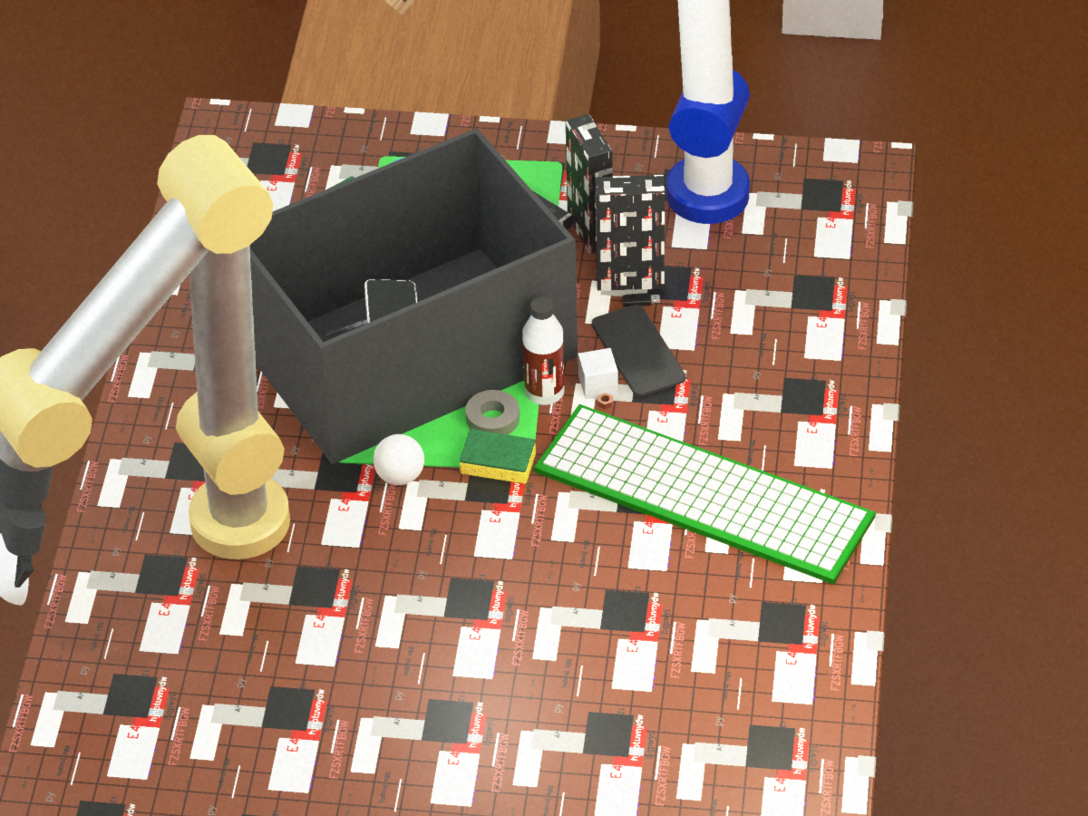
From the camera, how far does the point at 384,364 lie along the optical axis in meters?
4.541

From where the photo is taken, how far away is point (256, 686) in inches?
171.57

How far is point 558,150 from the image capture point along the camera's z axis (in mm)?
5036

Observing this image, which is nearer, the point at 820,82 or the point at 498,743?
the point at 498,743

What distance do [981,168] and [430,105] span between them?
112.3 centimetres

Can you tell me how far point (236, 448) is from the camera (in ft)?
14.318

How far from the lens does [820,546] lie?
4.477m

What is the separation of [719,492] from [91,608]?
827 mm

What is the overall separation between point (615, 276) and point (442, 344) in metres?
0.345

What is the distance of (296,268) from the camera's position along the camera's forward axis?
4.717 m

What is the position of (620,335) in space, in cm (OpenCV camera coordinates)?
(10.5, -9.9, 476.1)

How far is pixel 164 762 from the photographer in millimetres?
4277

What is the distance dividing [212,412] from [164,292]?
262 mm

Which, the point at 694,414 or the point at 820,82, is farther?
the point at 820,82

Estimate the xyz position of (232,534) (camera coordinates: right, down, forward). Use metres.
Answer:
(-0.401, 0.163, 4.488)

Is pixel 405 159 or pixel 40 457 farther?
pixel 405 159

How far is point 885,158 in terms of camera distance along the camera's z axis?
5.011 m

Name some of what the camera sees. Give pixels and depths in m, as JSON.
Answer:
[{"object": "cube", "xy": [597, 373], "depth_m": 4.662}, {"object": "ball", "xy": [398, 459], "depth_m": 4.539}]
